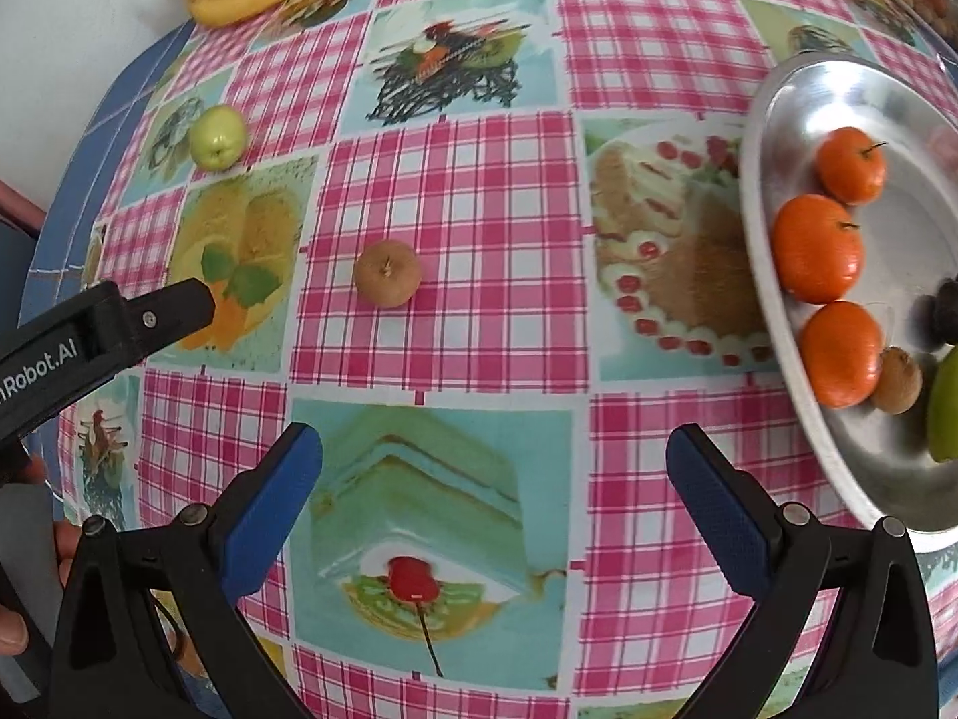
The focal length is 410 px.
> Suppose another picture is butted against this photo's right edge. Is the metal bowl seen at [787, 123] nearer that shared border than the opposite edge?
Yes.
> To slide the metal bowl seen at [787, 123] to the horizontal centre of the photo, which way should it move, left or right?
Left.
